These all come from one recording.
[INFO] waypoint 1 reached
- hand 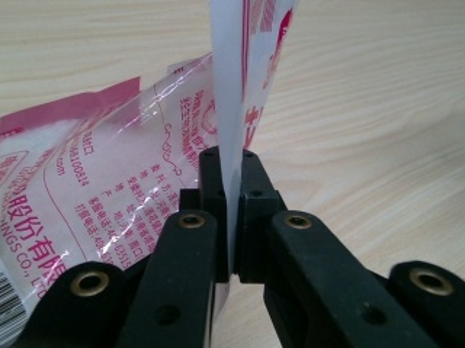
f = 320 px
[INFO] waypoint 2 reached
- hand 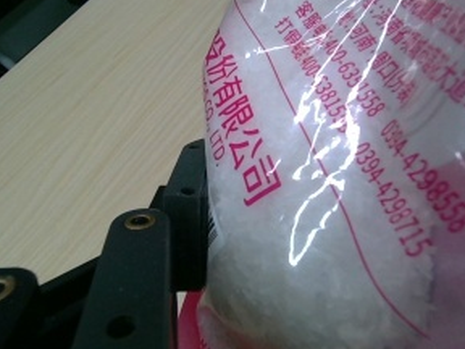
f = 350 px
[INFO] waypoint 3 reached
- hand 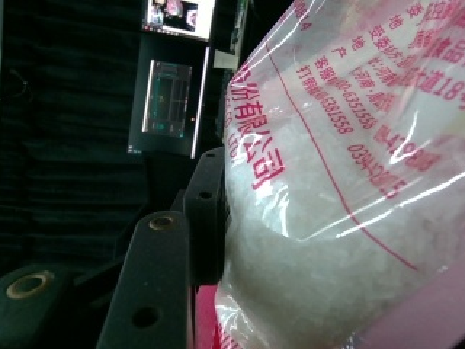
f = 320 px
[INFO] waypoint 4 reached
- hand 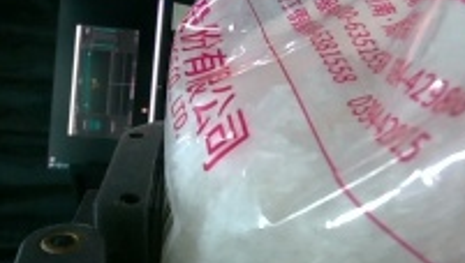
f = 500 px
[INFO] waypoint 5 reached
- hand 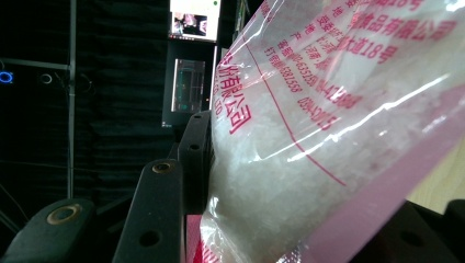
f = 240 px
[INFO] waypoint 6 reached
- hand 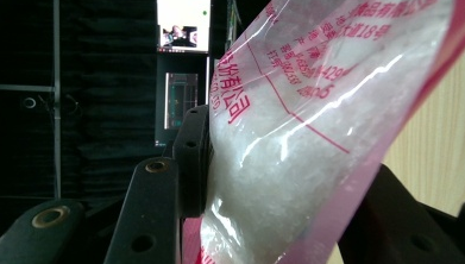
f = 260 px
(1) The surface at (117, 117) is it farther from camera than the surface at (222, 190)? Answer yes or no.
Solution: Yes.
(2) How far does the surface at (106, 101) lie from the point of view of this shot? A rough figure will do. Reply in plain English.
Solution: 209 centimeters from the camera.
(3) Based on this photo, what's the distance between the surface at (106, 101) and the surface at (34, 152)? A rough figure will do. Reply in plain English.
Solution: About 76 centimeters.
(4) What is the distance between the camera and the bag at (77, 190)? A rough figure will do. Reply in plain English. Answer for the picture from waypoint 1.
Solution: 16 centimeters.
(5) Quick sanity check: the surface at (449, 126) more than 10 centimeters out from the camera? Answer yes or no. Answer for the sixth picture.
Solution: Yes.
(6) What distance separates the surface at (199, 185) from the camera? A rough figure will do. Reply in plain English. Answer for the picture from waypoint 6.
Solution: It's about 9 centimeters away.
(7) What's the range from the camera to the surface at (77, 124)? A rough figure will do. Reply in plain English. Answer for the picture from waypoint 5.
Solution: Roughly 214 centimeters from the viewpoint.
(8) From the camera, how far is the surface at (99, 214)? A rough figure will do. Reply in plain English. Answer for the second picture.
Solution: Approximately 24 centimeters.
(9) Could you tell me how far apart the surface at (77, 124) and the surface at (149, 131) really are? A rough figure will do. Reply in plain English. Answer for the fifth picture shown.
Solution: Best guess: 66 centimeters.
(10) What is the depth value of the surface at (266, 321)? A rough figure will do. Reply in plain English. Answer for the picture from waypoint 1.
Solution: Around 16 centimeters.
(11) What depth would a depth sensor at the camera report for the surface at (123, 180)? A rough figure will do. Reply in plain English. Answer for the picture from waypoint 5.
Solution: I'd estimate 224 centimeters.
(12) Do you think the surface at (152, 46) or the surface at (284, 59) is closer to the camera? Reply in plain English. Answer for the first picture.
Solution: The surface at (152, 46), it seems.
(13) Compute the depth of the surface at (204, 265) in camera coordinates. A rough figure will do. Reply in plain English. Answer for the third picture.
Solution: Somewhere near 8 centimeters.
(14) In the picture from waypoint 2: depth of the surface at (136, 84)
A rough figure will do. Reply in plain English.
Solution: 31 centimeters.
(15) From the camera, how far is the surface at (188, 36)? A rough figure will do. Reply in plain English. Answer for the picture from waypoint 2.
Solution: 32 centimeters from the camera.
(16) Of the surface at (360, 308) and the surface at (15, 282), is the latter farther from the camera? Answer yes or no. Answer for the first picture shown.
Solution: Yes.
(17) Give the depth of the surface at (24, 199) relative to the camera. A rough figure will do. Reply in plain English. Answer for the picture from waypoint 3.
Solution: The depth is 220 centimeters.
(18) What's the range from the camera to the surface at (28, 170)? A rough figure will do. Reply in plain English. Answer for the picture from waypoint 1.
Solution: Somewhere near 16 centimeters.
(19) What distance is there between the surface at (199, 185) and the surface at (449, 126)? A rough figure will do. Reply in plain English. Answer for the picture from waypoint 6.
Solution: Best guess: 25 centimeters.
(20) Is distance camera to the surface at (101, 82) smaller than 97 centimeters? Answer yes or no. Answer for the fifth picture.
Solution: No.
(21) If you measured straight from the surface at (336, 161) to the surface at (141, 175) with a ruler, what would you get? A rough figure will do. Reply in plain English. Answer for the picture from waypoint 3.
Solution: About 217 centimeters.
